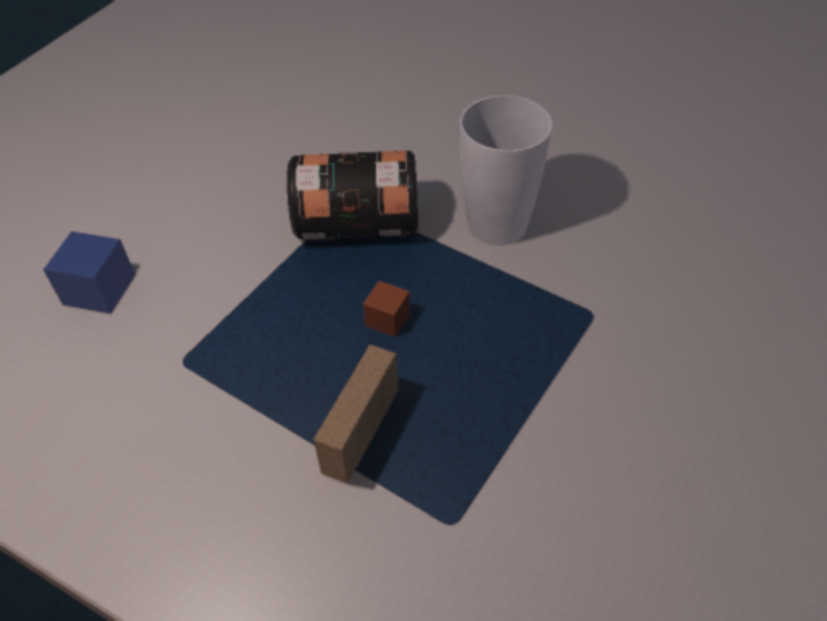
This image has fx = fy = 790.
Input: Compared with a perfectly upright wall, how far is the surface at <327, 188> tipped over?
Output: 52°
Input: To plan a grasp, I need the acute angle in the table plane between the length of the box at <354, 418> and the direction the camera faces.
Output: 25°
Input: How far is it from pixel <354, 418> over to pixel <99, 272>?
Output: 25.7 cm
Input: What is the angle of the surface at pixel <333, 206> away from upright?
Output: 28°
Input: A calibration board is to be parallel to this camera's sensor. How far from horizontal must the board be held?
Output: 40°
